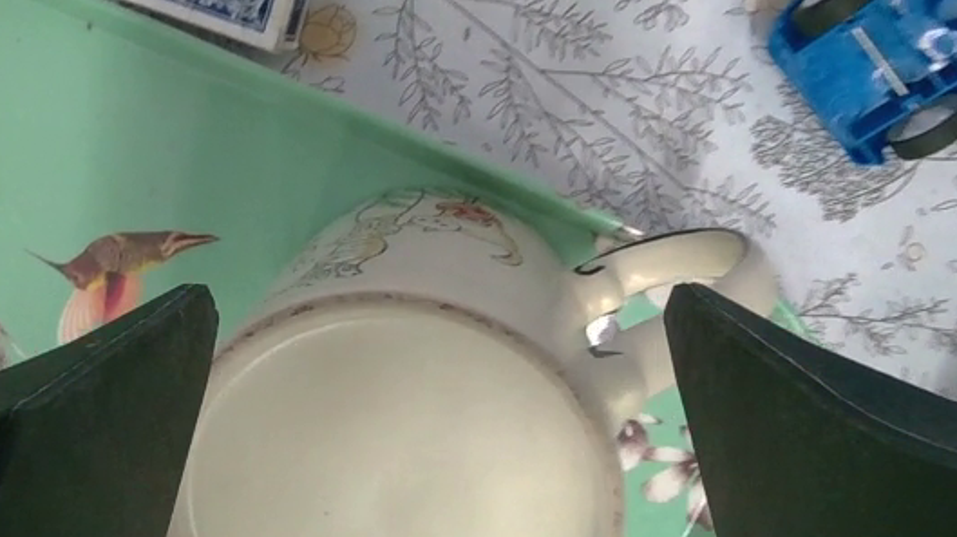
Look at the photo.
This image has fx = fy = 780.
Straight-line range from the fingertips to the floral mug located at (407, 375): 2.3 cm.
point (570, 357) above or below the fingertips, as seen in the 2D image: Below.
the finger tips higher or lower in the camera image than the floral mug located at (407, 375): Higher.
